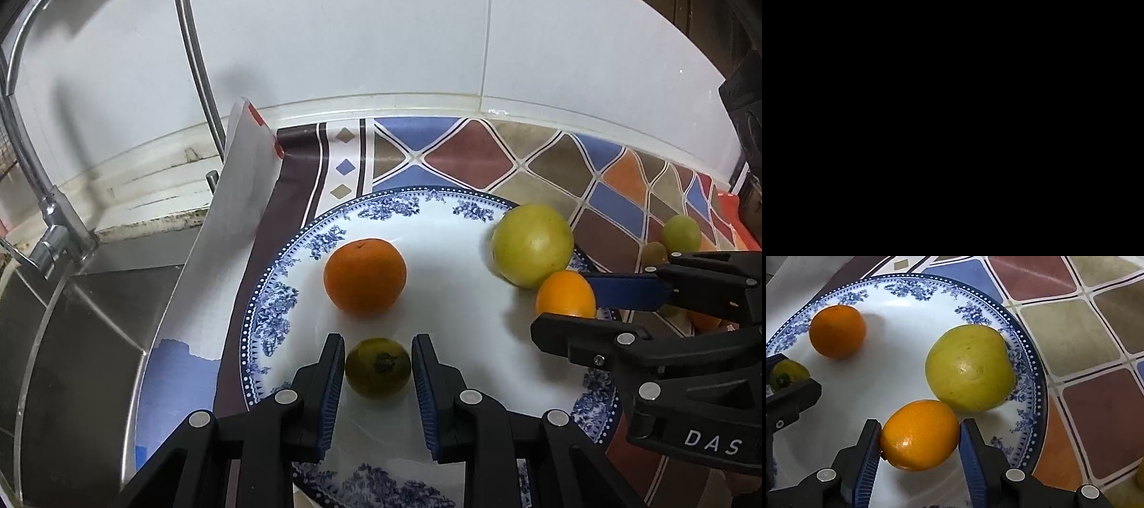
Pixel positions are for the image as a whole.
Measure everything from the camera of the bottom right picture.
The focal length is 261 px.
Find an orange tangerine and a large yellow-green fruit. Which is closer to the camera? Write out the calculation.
Orange tangerine: at (838, 332), depth ≈ 17.1 cm
Large yellow-green fruit: at (970, 368), depth ≈ 12.7 cm
Compare the depths: 12.7 < 17.1
Answer: large yellow-green fruit
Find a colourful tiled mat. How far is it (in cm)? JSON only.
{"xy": [1106, 327], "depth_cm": 17.8}
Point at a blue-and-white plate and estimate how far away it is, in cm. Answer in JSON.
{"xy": [1026, 370], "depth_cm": 15.4}
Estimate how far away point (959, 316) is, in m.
0.19
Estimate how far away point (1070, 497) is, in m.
0.07
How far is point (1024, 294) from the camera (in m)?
0.21
